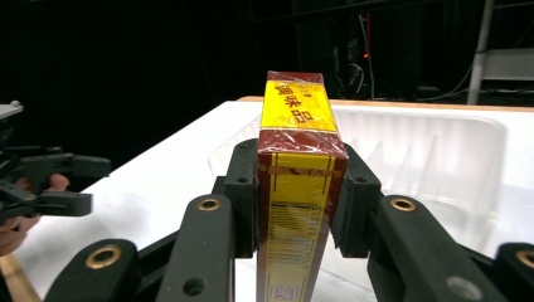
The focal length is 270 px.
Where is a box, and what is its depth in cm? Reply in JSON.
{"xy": [302, 156], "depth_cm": 7.5}
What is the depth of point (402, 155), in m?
0.27
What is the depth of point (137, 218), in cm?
37.2
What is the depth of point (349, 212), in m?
0.08
